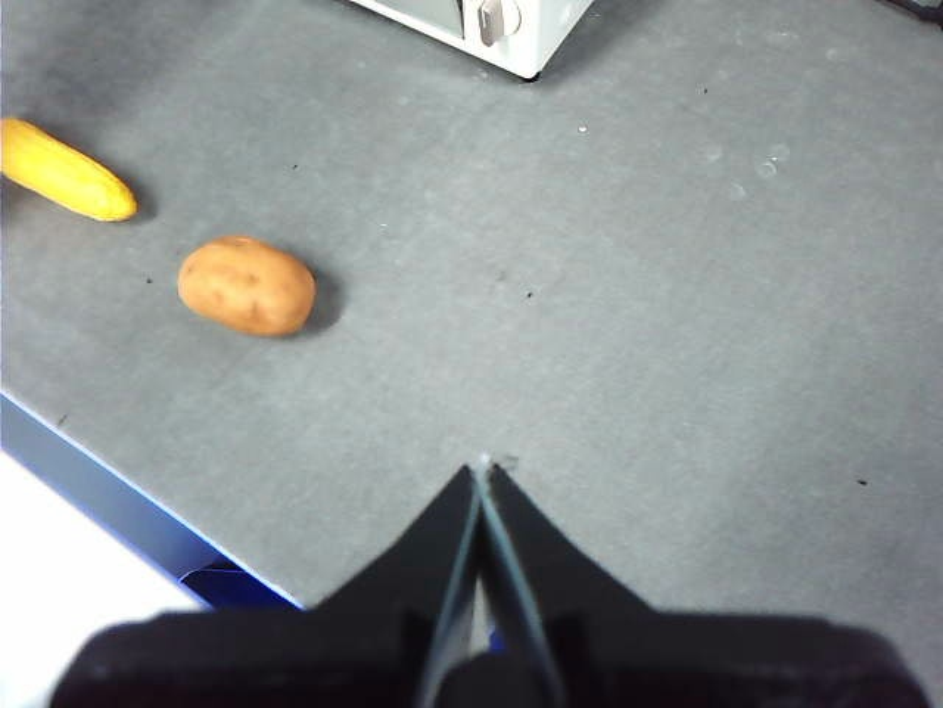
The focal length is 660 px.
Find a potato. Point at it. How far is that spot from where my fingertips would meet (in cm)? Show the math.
Where the fingertips would meet: pixel (482, 480), depth ~ 13.4 cm
Potato: pixel (237, 280), depth ~ 42.6 cm
Forward = object depth - fingertip depth = 42.6 - 13.4 = 29.2 cm
Right of the fingertips ~ -15.7 cm
Down from the fingertips ~ -7.1 cm
Distance = sqrt(forward**2 + right**2 + down**2) = sqrt(29.2**2 + (-15.7)**2 + (-7.1)**2) = 33.9 cm
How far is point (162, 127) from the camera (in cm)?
54.1
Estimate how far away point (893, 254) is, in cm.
48.8
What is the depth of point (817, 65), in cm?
55.8
